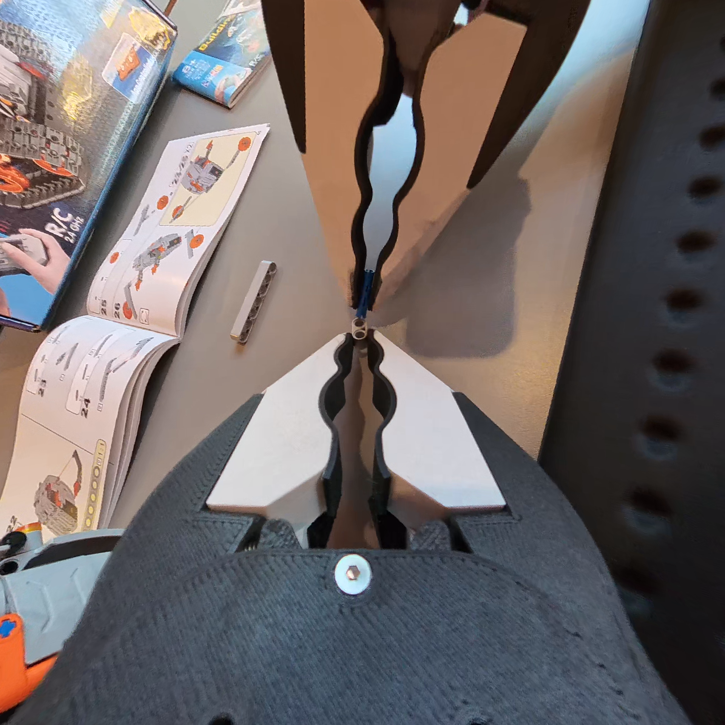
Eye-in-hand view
the blue pin at [366, 288] to the dark perforated panel at [667, 353] straight line: 11.0 centimetres
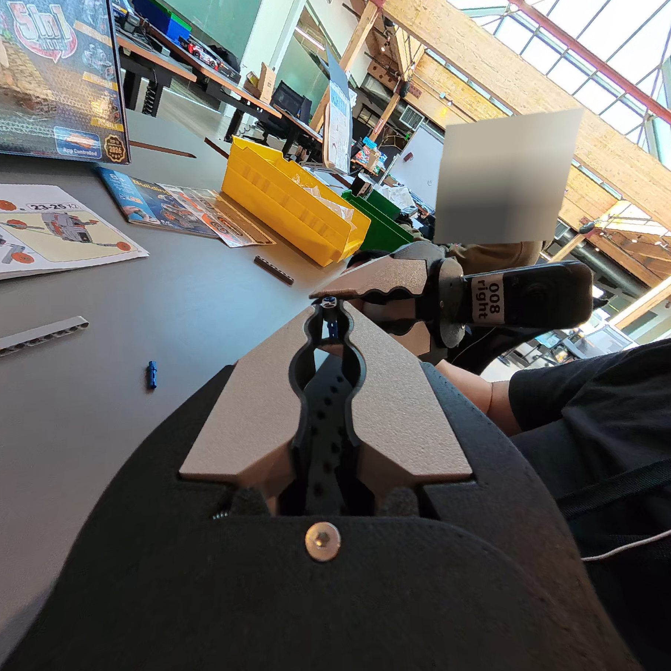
the small grey connector at [329, 304] to the dark perforated beam at [324, 440] straight line: 15.5 centimetres
